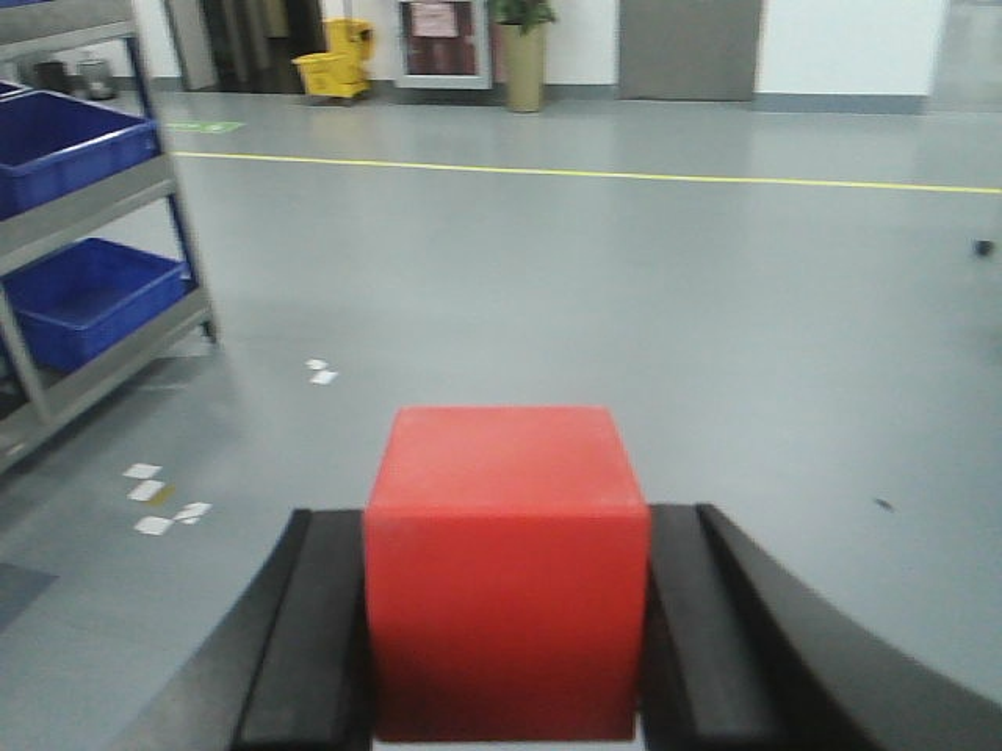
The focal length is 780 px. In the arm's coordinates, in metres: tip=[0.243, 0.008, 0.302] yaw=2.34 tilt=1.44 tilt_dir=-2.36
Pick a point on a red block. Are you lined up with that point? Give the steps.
Red block: pixel (509, 517)
Going straight down, the gripper lands at: (500, 544)
Error right in the image ~ 0.002 m
Error up in the image ~ -0.022 m (as if seen from straight overhead; perspective puts the point's pixel above the landing spot)
Image right, in the arm's axes = (cos(yaw), sin(yaw)) = (cos(2.34), sin(2.34)) = (-0.696, 0.718)
Image up, in the arm's axes = (-sin(yaw), cos(yaw)) = (-0.718, -0.696)
Move = error right * image right + error up * image up = 0.002 * (-0.696, 0.718) + (-0.022) * (-0.718, -0.696) = (0.014, 0.017) m
New position = tip + move = (0.243, 0.008) + (0.014, 0.017) = (0.257, 0.025) m
Length of the move = sqrt(0.014**2 + 0.017**2) = 0.022 m
Lined up (within 0.02 m)? 0.022 >= 0.02, so no
